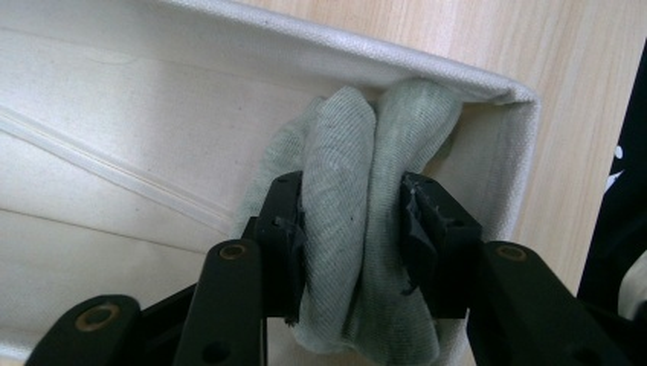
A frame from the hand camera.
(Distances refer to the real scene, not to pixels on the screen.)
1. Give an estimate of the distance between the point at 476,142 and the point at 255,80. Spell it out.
One hundred sixteen millimetres.
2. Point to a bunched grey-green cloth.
359,189
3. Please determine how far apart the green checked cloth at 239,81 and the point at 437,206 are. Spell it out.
No green checked cloth visible.
